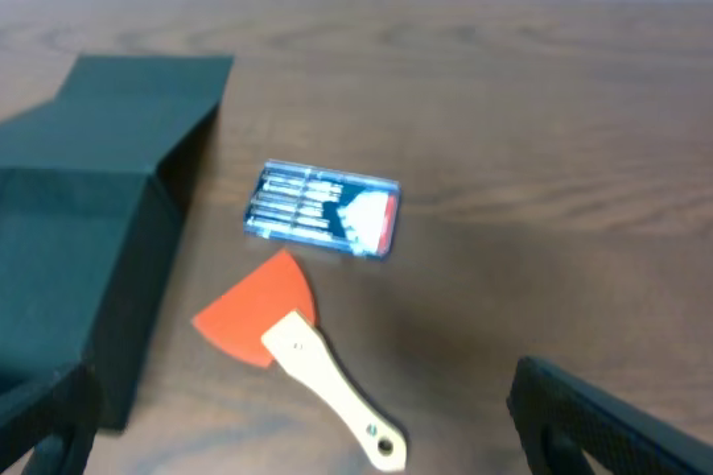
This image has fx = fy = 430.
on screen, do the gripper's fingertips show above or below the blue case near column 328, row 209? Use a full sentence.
In the photo, the gripper's fingertips are below the blue case near column 328, row 209.
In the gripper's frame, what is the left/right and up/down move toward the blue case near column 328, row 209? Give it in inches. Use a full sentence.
Aligning the claw with the blue case near column 328, row 209 in gripper coordinates takes 0.8 inches right and 2.6 inches down.
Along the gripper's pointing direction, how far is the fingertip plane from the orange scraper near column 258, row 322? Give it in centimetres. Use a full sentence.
Ignoring sideways offset, the orange scraper near column 258, row 322 is ahead of the fingertips along the tool axis by 20.5 centimetres.
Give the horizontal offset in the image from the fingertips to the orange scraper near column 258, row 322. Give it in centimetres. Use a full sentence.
In the left-right direction, the orange scraper near column 258, row 322 is displaced from the claw by 3.6 centimetres left.
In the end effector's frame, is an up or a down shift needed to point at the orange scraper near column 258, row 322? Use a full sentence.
For pointing at the orange scraper near column 258, row 322, the required vertical shift in the gripper's own frame is down.
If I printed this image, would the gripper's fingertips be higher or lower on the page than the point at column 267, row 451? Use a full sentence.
The gripper's fingertips are higher in the image.
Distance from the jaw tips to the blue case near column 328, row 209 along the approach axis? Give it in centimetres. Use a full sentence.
The along-axis distance from the fingertips to the blue case near column 328, row 209 works out to 28.9 centimetres.
